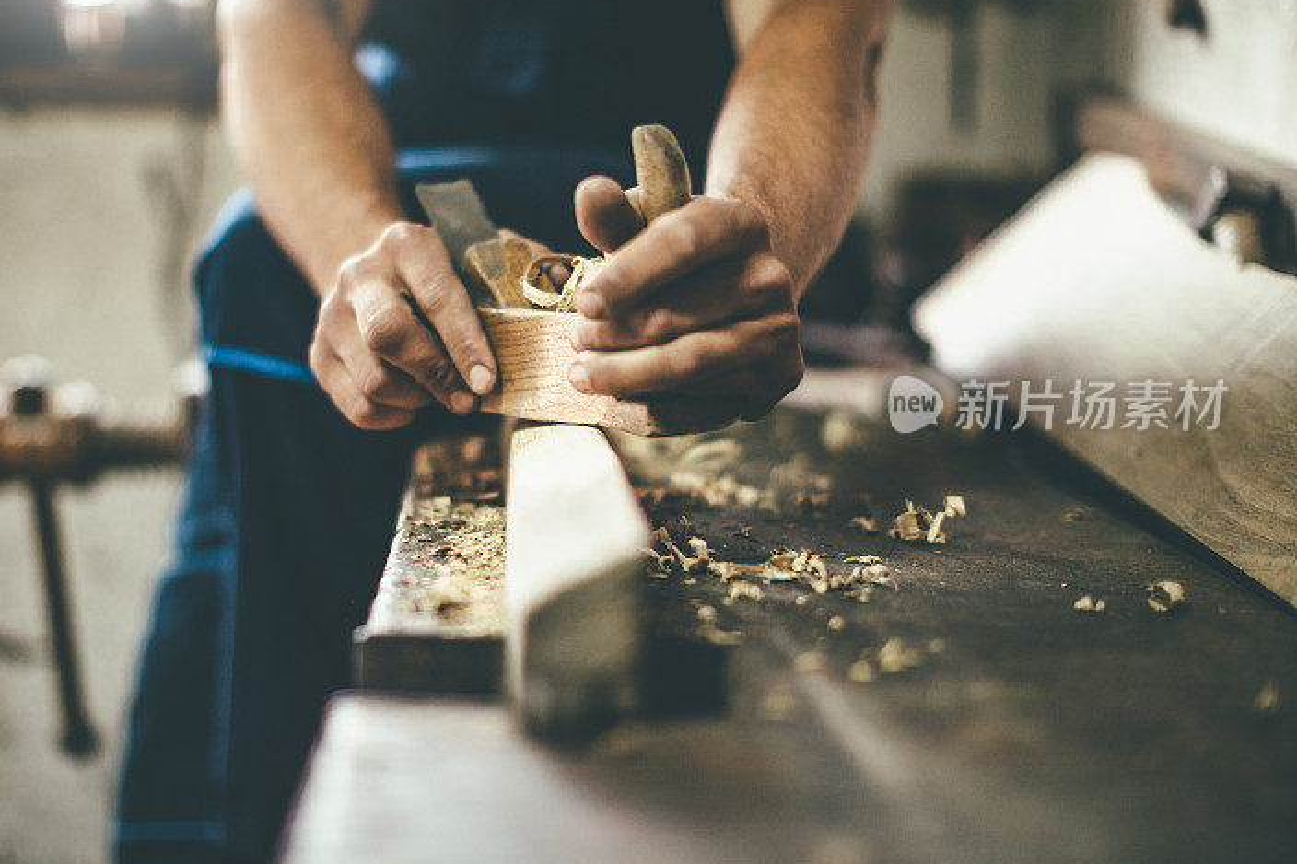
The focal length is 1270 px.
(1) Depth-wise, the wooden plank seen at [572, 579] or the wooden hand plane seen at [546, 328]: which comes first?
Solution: wooden plank
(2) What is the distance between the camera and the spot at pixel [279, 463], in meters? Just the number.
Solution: 0.958
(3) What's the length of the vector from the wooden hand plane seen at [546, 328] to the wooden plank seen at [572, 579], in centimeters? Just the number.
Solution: 20.5
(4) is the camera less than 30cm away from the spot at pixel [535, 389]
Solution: Nope.
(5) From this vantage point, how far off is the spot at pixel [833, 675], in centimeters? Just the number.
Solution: 62.1
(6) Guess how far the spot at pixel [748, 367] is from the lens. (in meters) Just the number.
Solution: 0.696
